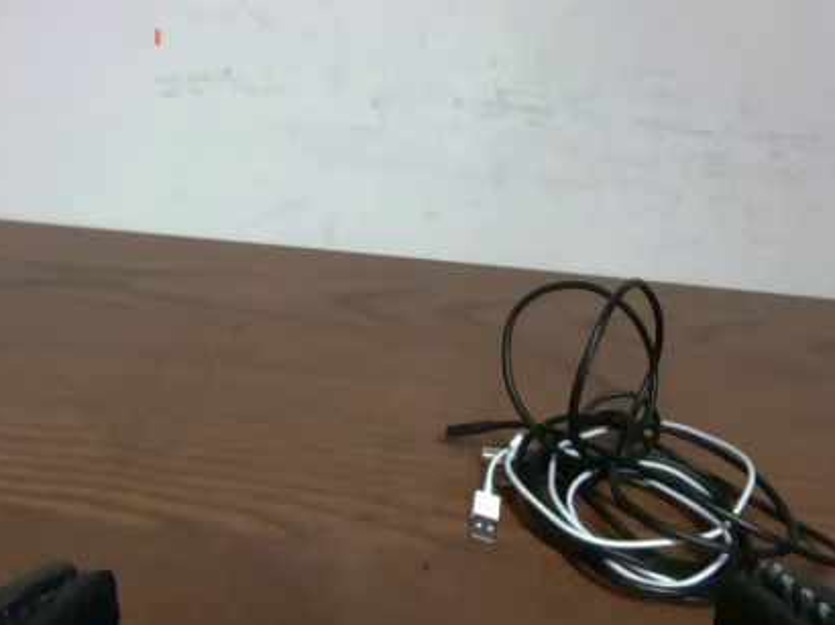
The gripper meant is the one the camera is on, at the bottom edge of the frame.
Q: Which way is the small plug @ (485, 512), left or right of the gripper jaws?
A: Right for the small plug @ (485, 512).
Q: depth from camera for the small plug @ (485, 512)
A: Approximately 33.0 cm.
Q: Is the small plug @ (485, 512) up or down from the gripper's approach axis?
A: You'd move down.
